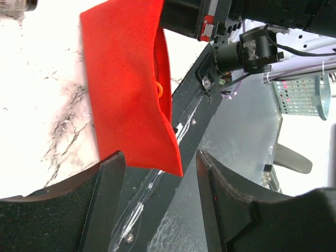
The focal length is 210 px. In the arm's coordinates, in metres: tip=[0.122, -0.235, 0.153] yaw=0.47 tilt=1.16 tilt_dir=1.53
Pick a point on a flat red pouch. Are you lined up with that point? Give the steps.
Flat red pouch: pixel (126, 89)
Going straight down, the gripper lands at: (73, 148)
Gap right in the picture ≈ 0.018 m
Gap up in the picture ≈ 0.062 m
Picture right, in the arm's axes = (cos(yaw), sin(yaw)) = (cos(0.47), sin(0.47)) = (0.892, 0.453)
Picture up, in the arm's axes = (-sin(yaw), cos(yaw)) = (-0.453, 0.892)
Move = gap right * picture right + gap up * picture up = 0.018 * (0.892, 0.453) + 0.062 * (-0.453, 0.892) = (-0.012, 0.063) m
New position = tip + move = (0.122, -0.235) + (-0.012, 0.063) = (0.110, -0.172) m
Distance to move = sqrt((-0.012)^2 + 0.063^2) = 0.064 m
Lined up (within 0.02 m)? 0.064 >= 0.02, so no
